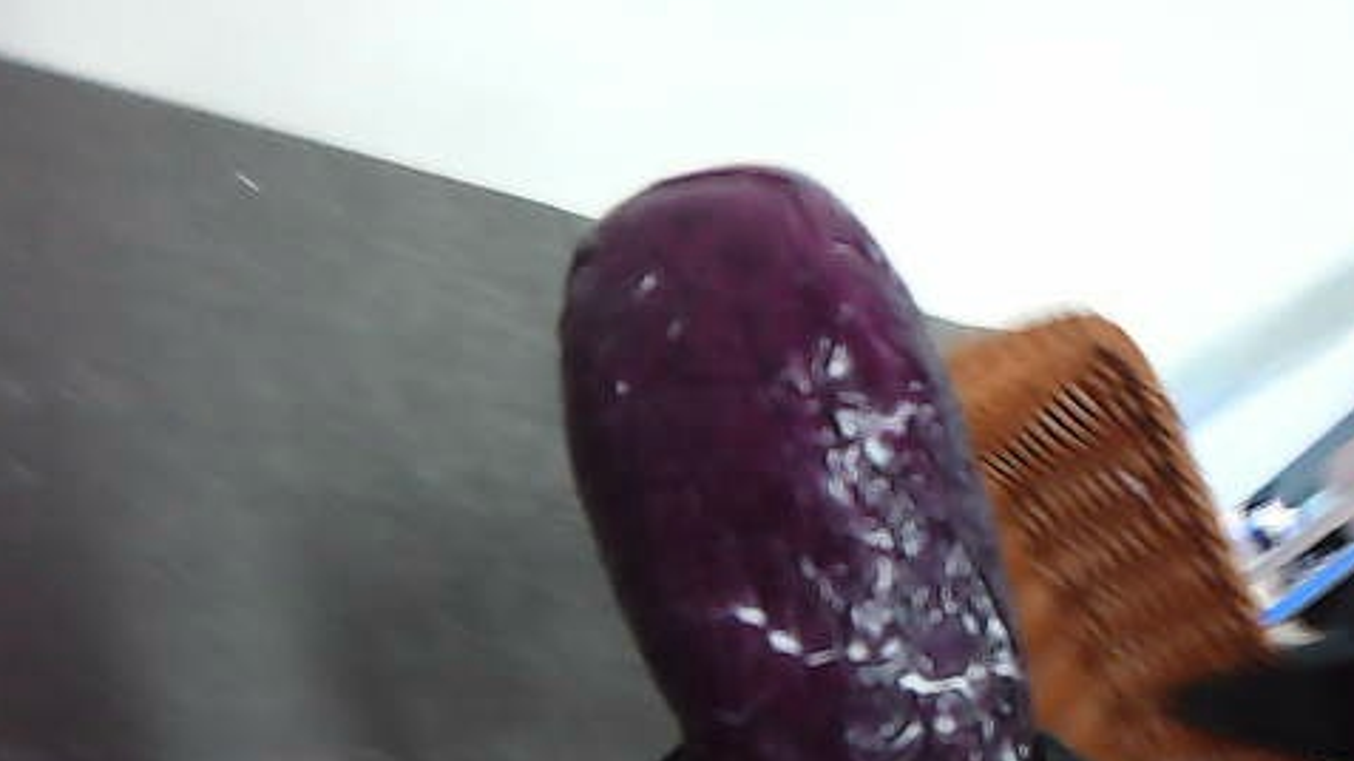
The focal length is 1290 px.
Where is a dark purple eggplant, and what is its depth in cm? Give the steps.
Position in the image: (770, 447)
Endpoints: (686, 743), (1018, 646)
Size in the image = sqrt((1018 - 686)^2 + (743 - 646)^2) = 346 px
Real size: about 3.0 cm
Distance = focal length * real size / size in the image = 1290 * 3.0 / 346 = 11.2 cm
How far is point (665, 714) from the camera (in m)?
0.57
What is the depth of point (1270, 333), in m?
1.34
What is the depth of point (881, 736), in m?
0.11
